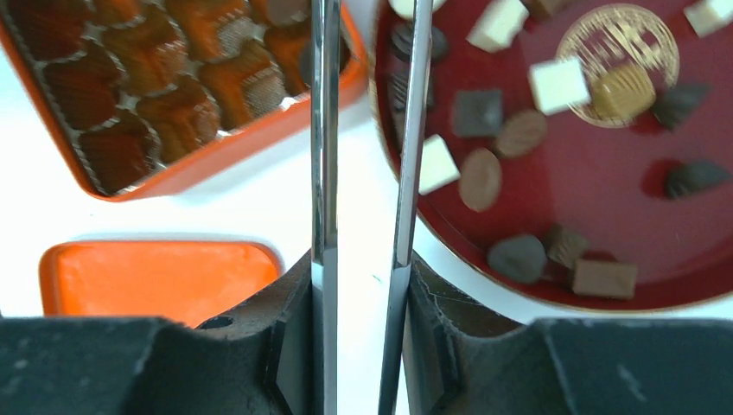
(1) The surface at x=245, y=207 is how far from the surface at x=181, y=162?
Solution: about 68 millimetres
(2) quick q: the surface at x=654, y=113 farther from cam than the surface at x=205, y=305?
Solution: no
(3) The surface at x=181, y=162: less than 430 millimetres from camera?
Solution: yes
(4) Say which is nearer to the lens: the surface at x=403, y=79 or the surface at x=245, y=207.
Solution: the surface at x=403, y=79
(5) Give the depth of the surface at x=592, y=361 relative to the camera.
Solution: about 32 millimetres
